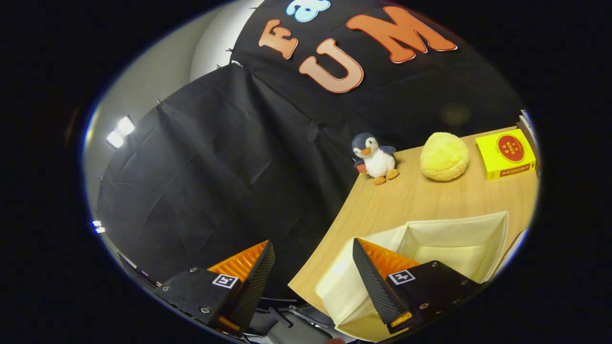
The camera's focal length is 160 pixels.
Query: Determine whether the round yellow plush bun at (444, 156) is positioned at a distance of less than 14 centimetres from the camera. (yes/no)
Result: No
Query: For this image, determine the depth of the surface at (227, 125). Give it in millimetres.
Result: 776 millimetres
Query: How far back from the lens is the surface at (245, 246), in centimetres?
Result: 71.3 centimetres
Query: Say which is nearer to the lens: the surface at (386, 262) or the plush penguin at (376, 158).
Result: The surface at (386, 262)
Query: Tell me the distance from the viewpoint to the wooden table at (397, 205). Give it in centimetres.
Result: 43.3 centimetres
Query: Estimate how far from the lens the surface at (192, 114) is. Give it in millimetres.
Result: 673 millimetres
